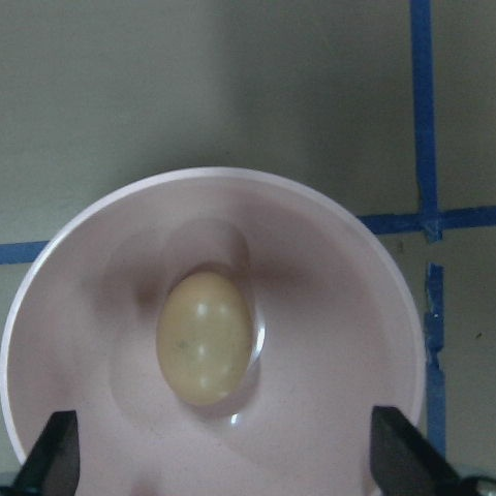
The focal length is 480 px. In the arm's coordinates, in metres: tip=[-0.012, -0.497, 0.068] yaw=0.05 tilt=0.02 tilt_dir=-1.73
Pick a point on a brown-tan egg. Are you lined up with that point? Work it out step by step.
Brown-tan egg: at (204, 336)
Where the gripper would land: (213, 376)
Gap right in the picture ≈ -0.004 m
Gap up in the picture ≈ 0.016 m
Picture right, in the arm's axes = (cos(yaw), sin(yaw)) = (cos(0.05), sin(0.05)) = (0.999, 0.050)
Picture up, in the arm's axes = (-sin(yaw), cos(yaw)) = (-0.050, 0.999)
Move = gap right × picture right + gap up × picture up = -0.004 × (0.999, 0.050) + 0.016 × (-0.050, 0.999) = (-0.005, 0.016) m
New position = tip + move = (-0.012, -0.497) + (-0.005, 0.016) = (-0.017, -0.481) m
Length of the move = √((-0.005)² + 0.016²) = 0.017 m
Lined up (within 0.02 m)? 0.017 < 0.02, so yes
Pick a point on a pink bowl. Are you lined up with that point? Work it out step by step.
Pink bowl: at (337, 309)
Where the gripper would land: (213, 376)
Gap right in the picture ≈ 0.054 m
Gap up in the picture ≈ 0.024 m
Picture right, in the arm's axes = (cos(yaw), sin(yaw)) = (cos(0.05), sin(0.05)) = (0.999, 0.050)
Picture up, in the arm's axes = (-sin(yaw), cos(yaw)) = (-0.050, 0.999)
Move = gap right × picture right + gap up × picture up = 0.054 × (0.999, 0.050) + 0.024 × (-0.050, 0.999) = (0.053, 0.027) m
New position = tip + move = (-0.012, -0.497) + (0.053, 0.027) = (0.041, -0.470) m
Length of the move = √(0.053² + 0.027²) = 0.059 m
Lined up (within 0.02 m)? 0.059 ≥ 0.02, so no
